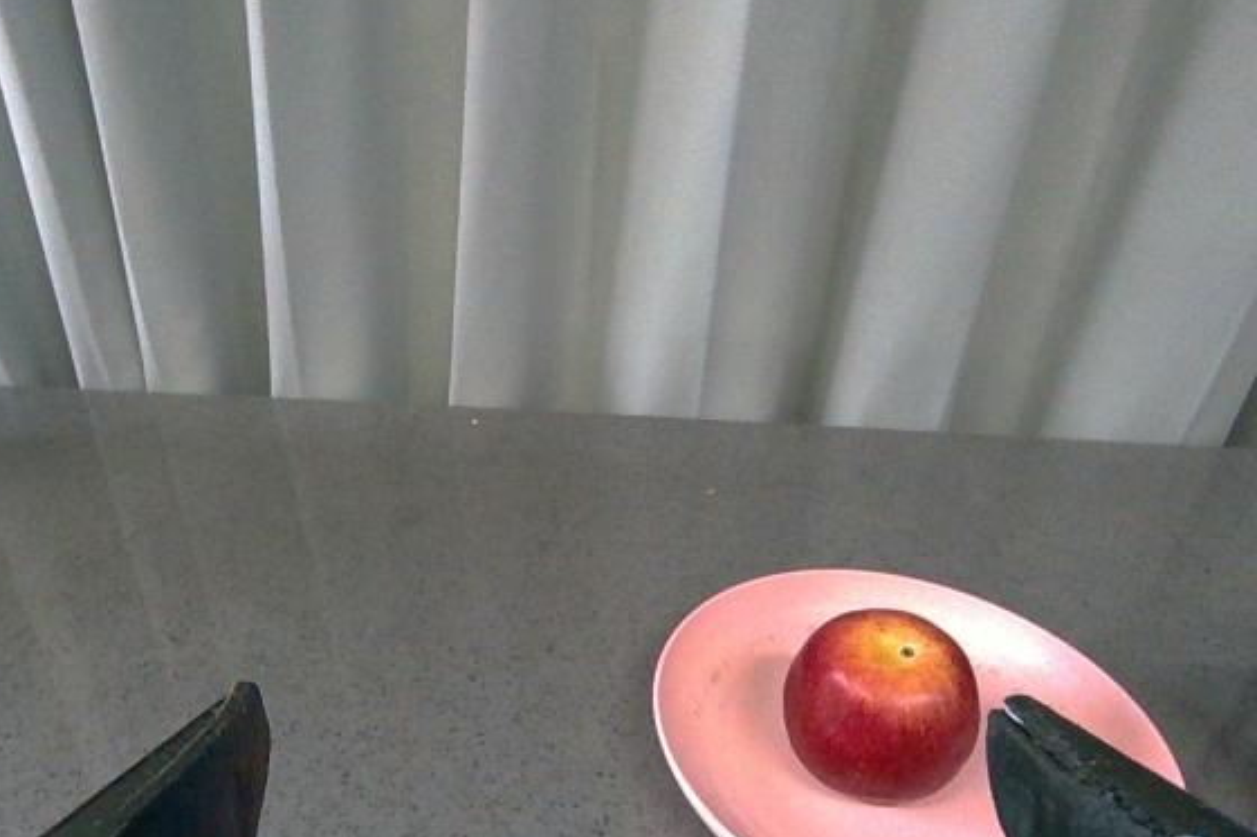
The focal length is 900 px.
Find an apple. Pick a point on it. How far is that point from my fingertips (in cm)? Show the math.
Where the fingertips would meet: at (615, 722), depth ≈ 10.2 cm
Apple: at (881, 687), depth ≈ 35.9 cm
Ahead = object depth - fingertip depth = 35.9 - 10.2 = 25.7 cm
Right of the fingertips ≈ 12.9 cm
Down from the fingertips ≈ 4.1 cm
Total distance = sqrt(ahead^2 + right^2 + down^2) = sqrt(25.7^2 + 12.9^2 + 4.1^2) = 29.0 cm
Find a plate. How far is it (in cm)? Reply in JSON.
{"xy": [710, 694], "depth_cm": 43.6}
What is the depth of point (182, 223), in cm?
68.4
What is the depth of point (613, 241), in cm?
68.1
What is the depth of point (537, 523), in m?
0.593
